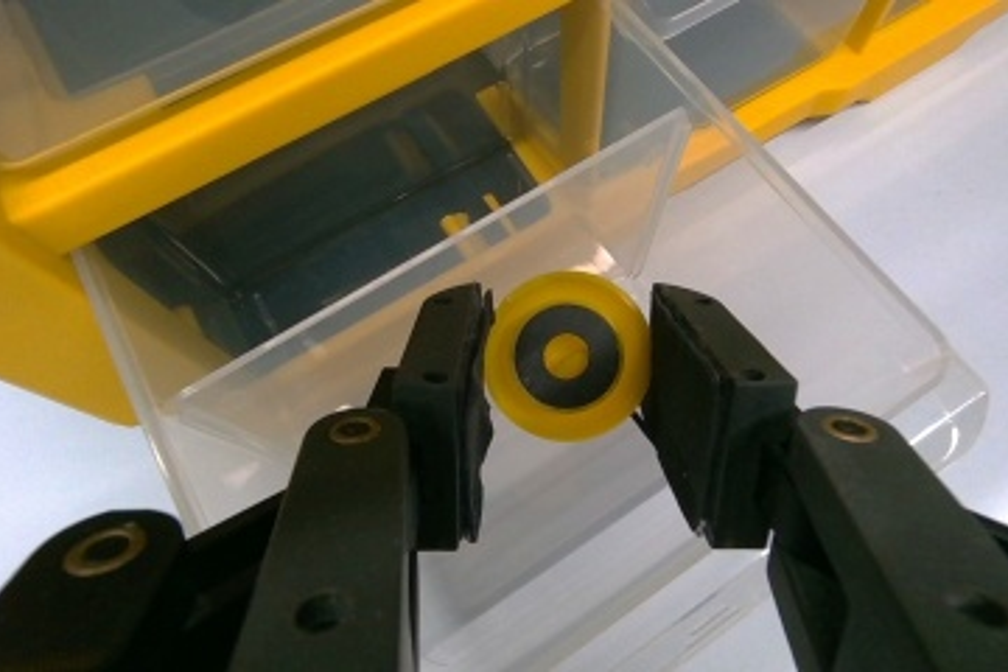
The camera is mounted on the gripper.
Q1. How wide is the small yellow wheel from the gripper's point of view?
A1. 2.5 cm

